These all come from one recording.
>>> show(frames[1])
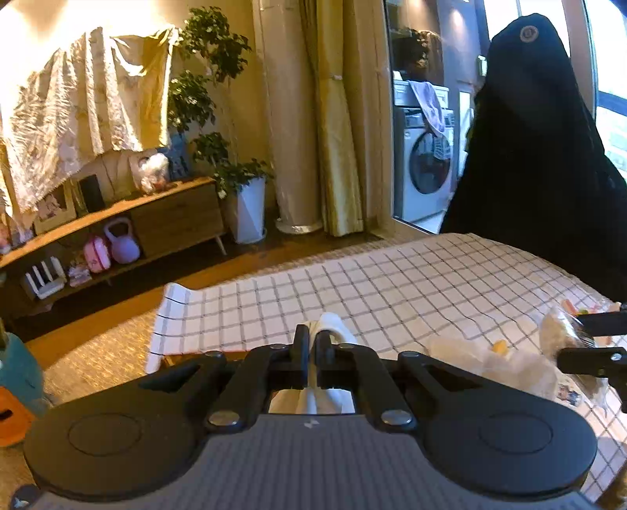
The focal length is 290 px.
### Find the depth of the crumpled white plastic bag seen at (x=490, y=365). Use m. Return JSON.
{"answer_m": 0.32}

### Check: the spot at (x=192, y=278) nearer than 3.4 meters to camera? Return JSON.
{"answer": true}

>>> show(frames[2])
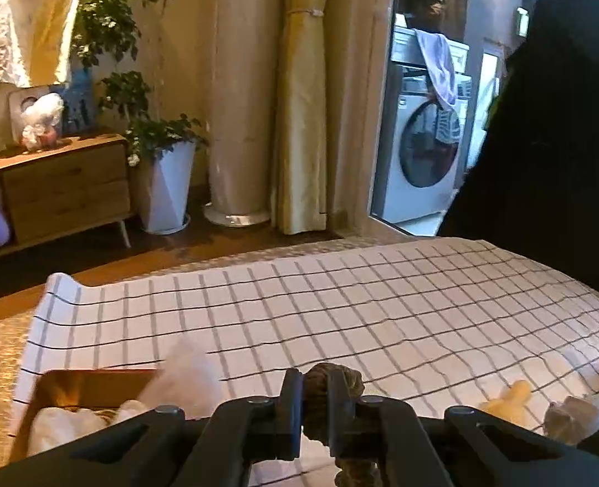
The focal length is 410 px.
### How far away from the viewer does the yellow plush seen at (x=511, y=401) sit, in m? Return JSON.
{"answer_m": 0.38}

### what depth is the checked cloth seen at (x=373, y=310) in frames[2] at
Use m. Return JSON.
{"answer_m": 0.56}

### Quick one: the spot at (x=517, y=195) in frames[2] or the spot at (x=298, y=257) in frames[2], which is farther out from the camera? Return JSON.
{"answer": "spot at (x=517, y=195) in frames[2]"}

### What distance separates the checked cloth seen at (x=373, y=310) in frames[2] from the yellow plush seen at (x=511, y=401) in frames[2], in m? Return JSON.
{"answer_m": 0.23}

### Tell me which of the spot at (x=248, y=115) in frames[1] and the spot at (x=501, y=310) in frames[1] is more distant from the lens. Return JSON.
{"answer": "spot at (x=248, y=115) in frames[1]"}

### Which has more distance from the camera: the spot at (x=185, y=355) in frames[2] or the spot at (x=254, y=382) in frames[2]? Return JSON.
{"answer": "spot at (x=254, y=382) in frames[2]"}

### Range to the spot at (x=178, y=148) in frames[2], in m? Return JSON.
{"answer_m": 1.66}

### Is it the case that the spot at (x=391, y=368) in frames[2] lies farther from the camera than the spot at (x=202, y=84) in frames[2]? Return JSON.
{"answer": false}

